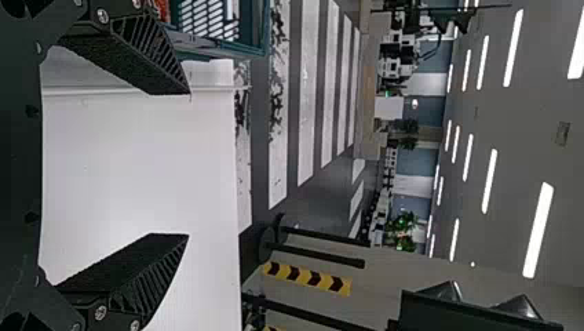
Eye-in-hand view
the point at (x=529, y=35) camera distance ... 453 centimetres
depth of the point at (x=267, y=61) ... 238 centimetres
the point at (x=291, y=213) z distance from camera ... 329 centimetres
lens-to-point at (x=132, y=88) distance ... 39 centimetres
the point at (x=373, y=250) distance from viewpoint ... 303 centimetres
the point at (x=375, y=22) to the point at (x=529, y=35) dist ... 263 centimetres
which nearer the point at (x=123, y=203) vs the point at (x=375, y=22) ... The point at (x=123, y=203)
